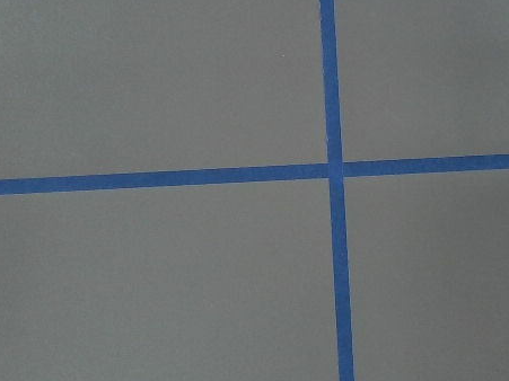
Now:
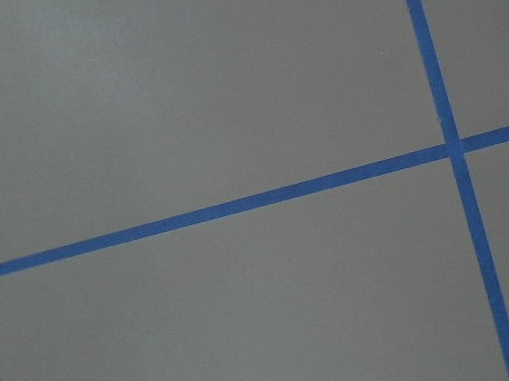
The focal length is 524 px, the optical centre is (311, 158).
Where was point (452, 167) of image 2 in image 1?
[329, 188]
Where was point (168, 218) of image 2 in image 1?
[8, 179]
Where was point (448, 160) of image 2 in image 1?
[327, 181]
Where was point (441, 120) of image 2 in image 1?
[329, 138]
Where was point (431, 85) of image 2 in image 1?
[327, 101]
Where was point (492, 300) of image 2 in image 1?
[340, 332]
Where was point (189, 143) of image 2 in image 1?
[52, 102]
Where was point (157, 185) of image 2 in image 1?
[3, 140]
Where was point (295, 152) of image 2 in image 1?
[170, 138]
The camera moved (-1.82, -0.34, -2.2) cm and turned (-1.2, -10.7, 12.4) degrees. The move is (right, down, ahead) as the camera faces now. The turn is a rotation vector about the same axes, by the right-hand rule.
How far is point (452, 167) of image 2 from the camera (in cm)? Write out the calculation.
Match in image 1: (329, 188)
Lens distortion: small
Corrected for the turn = (329, 188) rotated by (1.2, 10.7, -12.4) degrees = (433, 162)
Disparity in x = 433 - 452 = -19 px
Pixels from centre = 433 - 311 = 122 px
Depth = (focal length * move right - pixels from centre * move ahead) / disparity = (524 * (-1.82) - 122 * (-2.2)) / (-19) = (-953.68 - (-268.4)) / (-19) = -685.28 / (-19) = 36.1 cm
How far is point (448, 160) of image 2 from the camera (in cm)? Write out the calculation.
Match in image 1: (327, 181)
Lens distortion: small
Corrected for the turn = (327, 181) rotated by (1.2, 10.7, -12.4) degrees = (429, 156)
Disparity in x = 429 - 448 = -19 px
Pixels from centre = 429 - 311 = 118 px
Depth = (focal length * move right - pixels from centre * move ahead) / disparity = (524 * (-1.82) - 118 * (-2.2)) / (-19) = (-953.68 - (-259.6)) / (-19) = -694.08 / (-19) = 36.5 cm
